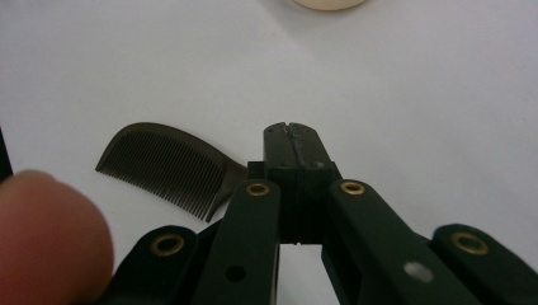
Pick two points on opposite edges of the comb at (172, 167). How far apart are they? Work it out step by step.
Actual span: about 5.0 cm
Edge pixels: (159, 196), (188, 134)
Span in the image = sqrt((188 - 159)^2 + (196 - 134)^2) = 68 px
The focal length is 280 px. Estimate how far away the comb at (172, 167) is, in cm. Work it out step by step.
Distance = focal length * actual span / span in the image = 280 * 5.0 / 68 = 20.6 cm
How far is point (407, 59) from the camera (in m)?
0.227
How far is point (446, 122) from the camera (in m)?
0.201
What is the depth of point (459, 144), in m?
0.194
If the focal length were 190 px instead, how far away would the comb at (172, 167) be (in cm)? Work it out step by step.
Distance = focal length * actual span / span in the image = 190 * 5.0 / 68 = 14.0 cm
